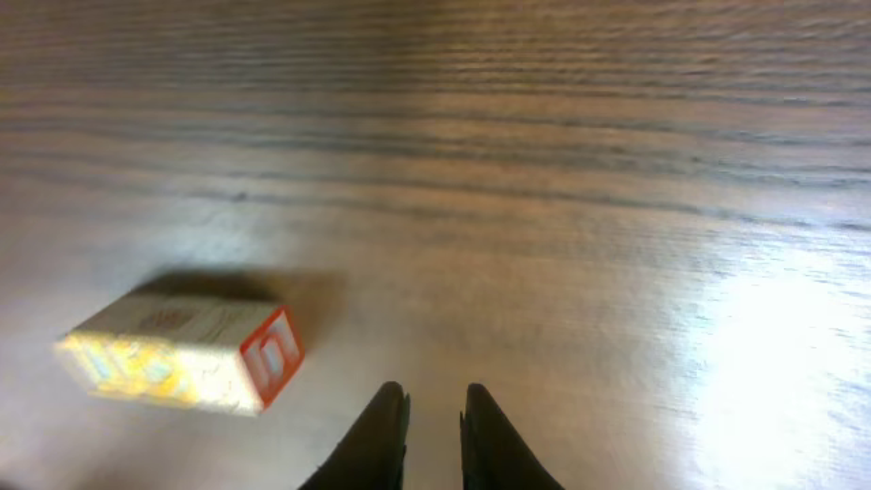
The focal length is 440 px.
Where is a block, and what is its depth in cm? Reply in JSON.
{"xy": [180, 351], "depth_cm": 15.6}
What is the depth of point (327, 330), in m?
0.173
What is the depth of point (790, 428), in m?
0.137
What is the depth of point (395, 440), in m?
0.075
